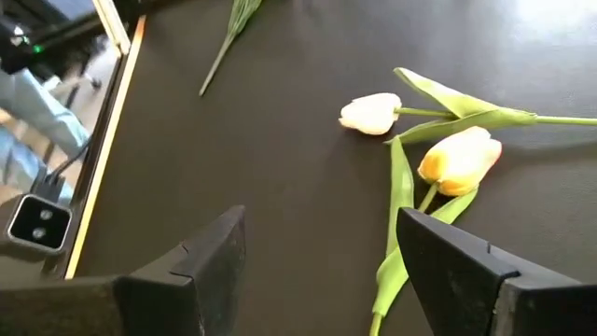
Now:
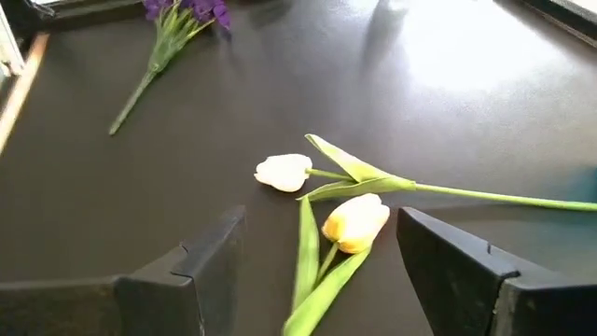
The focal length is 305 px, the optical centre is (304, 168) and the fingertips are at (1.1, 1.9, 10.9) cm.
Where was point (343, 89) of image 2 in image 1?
[435, 20]
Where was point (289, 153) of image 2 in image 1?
[376, 93]
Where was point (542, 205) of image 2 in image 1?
out of view
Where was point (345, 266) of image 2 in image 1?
[445, 212]
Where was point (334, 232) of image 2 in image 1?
[432, 172]
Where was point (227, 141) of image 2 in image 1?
[308, 89]
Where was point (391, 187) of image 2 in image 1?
[502, 121]
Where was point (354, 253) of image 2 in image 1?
[458, 195]
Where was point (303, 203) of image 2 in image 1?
[394, 146]
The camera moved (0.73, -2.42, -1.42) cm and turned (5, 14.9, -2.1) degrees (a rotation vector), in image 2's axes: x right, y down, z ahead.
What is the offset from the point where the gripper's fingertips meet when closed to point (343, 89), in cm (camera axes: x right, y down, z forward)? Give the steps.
In image 1: (435, 20)
Lens distortion: small
Without the rotation = (435, 20) rotated by (-5, -14.9, 2.1) degrees = (350, 64)
Shift in y = 64 - 89 = -25 px
Pixels from centre = 64 - 168 = -104 px
Depth = (focal length · move down - pixels from centre · move ahead) / shift = (305 · (-2.42) - (-104) · (-1.42)) / (-25) = (-738.1 - 147.68) / (-25) = -885.78 / (-25) = 35.4 cm
Right of the camera ≈ 4.6 cm
Down from the camera ≈ -9.3 cm
Offset = (right, down, depth) - fingertips = (4.6, -9.3, 35.4) - (1.1, 1.9, 10.9) = (3.5, -11.2, 24.5) cm
Would the fingertips close on that exact spot? no
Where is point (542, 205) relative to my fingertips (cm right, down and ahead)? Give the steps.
In image 1: out of view, so can't triangulate
Depth by eye ≈ 24.5 cm
Right of the camera ≈ 19.4 cm
Down from the camera ≈ 3.0 cm
Offset = (right, down, depth) - fingertips = (19.4, 3.0, 24.5) - (1.1, 1.9, 10.9) = (18.3, 1.1, 13.6) cm
Would the fingertips close on that exact spot? no
